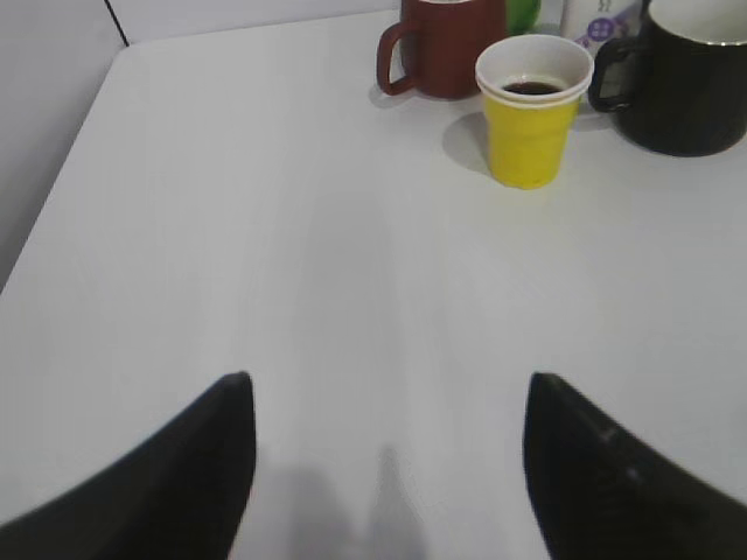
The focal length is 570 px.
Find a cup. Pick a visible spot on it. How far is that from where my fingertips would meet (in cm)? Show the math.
Where the fingertips would meet: at (384, 412), depth ≈ 12.0 cm
Cup: at (528, 123), depth ≈ 35.9 cm
Ahead = object depth - fingertip depth = 35.9 - 12.0 = 23.9 cm
Right of the fingertips ≈ 9.4 cm
Down from the fingertips ≈ -11.8 cm
Total distance = √(ahead² + right² + down²) = √(23.9² + 9.4² + (-11.8)²) = 28.3 cm
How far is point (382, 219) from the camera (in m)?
0.404
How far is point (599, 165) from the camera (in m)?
0.416
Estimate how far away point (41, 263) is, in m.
0.412
